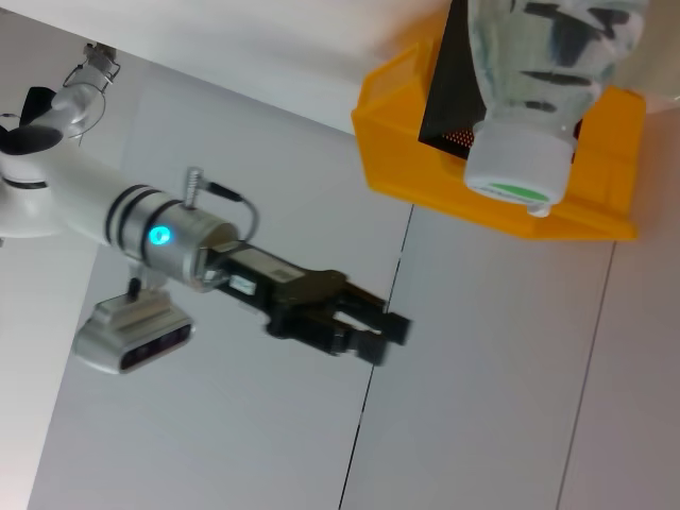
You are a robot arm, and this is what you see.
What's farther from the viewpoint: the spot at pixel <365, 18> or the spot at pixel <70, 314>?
the spot at pixel <70, 314>
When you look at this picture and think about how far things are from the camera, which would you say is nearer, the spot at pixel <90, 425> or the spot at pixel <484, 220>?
the spot at pixel <484, 220>
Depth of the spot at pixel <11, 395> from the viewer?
235.4 cm
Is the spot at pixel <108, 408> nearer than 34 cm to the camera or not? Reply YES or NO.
NO
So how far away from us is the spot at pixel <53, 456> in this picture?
80.1 cm
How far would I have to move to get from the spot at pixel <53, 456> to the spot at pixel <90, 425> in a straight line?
5.5 cm
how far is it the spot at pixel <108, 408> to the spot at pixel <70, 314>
179.3 cm
